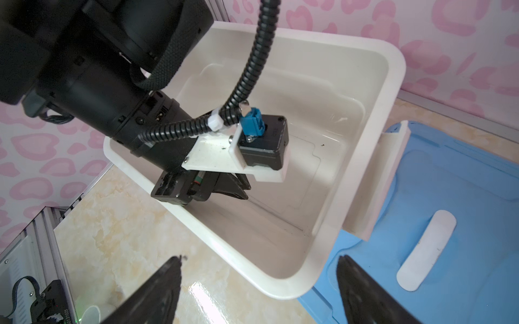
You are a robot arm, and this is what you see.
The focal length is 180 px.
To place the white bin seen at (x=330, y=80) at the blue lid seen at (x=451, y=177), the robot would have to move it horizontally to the right in the image.
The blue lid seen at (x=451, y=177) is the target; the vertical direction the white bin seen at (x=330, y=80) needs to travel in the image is down.
